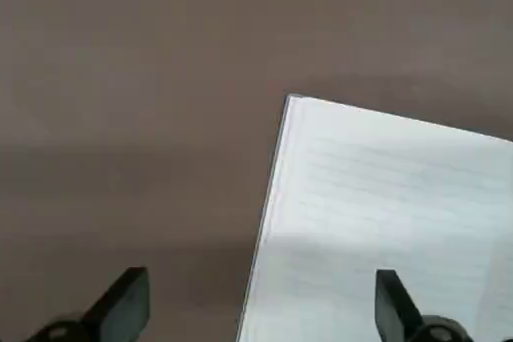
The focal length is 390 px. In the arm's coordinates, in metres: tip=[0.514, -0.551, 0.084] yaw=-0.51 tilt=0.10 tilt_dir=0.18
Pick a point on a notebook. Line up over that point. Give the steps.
Notebook: pixel (485, 222)
Where the gripper would land: (263, 222)
Gap right in the picture ≈ 0.137 m
Gap up in the picture ≈ -0.001 m
Picture right, in the arm's axes = (cos(yaw), sin(yaw)) = (cos(-0.51), sin(-0.51)) = (0.873, -0.488)
Picture up, in the arm's axes = (-sin(yaw), cos(yaw)) = (0.488, 0.873)
Move = gap right × picture right + gap up × picture up = 0.137 × (0.873, -0.488) + (-0.001) × (0.488, 0.873) = (0.119, -0.068) m
Target = tip + move = (0.514, -0.551) + (0.119, -0.068) = (0.633, -0.619) m
Distance to move = √(0.119² + (-0.068)²) = 0.137 m
Lined up to begin with (within 0.02 m)? 0.137 ≥ 0.02, so no
